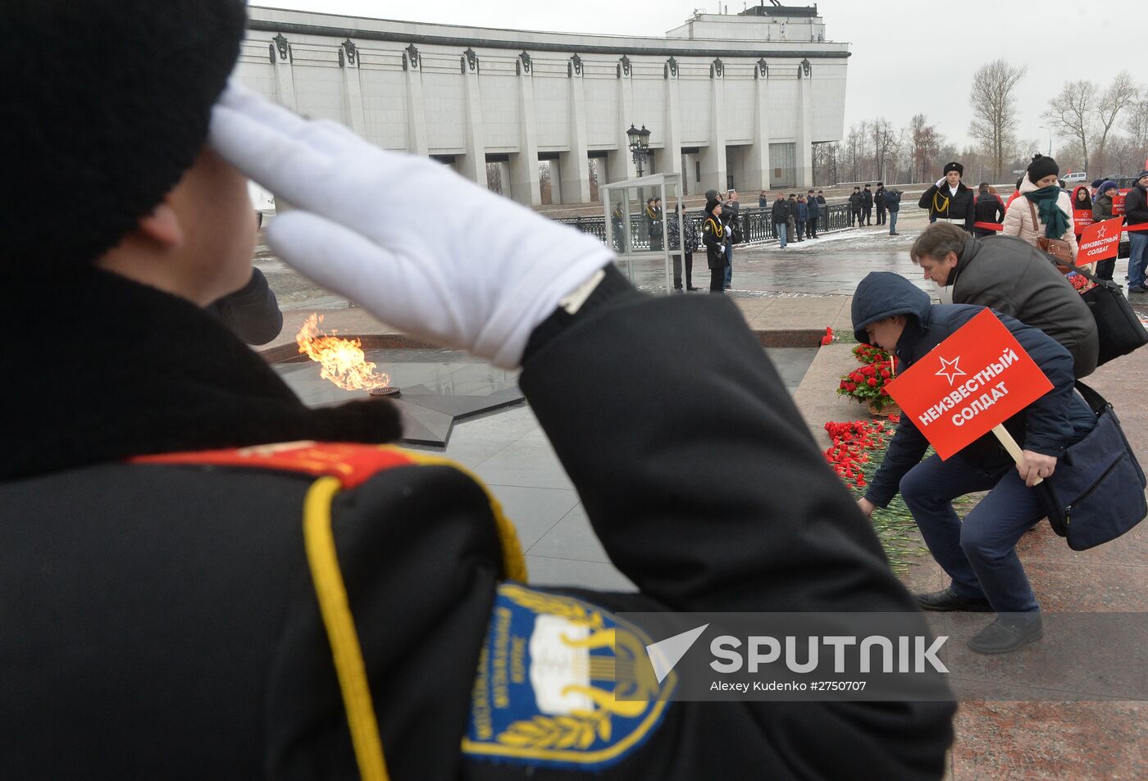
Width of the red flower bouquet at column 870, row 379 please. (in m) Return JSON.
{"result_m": 0.32}
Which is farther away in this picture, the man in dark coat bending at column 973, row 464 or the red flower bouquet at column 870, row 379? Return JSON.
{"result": "red flower bouquet"}
